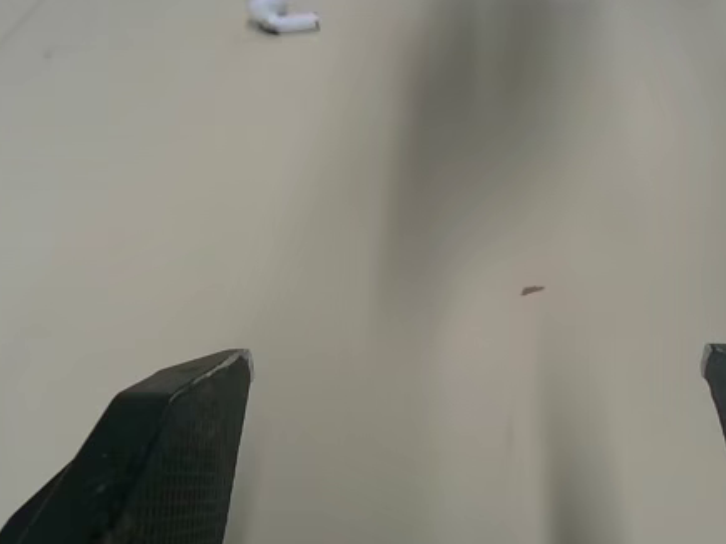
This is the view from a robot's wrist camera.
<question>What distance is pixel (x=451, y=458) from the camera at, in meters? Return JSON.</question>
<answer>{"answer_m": 0.163}</answer>
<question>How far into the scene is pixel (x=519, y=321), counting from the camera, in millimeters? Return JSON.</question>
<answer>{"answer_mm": 186}</answer>
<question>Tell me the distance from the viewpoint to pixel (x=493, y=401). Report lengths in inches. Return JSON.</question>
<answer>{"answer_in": 6.7}</answer>
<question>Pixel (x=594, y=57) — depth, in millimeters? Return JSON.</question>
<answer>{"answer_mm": 261}</answer>
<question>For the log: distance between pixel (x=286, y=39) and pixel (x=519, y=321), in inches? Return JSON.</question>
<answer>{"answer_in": 6.7}</answer>
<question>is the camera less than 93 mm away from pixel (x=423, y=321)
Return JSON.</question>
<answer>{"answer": false}</answer>
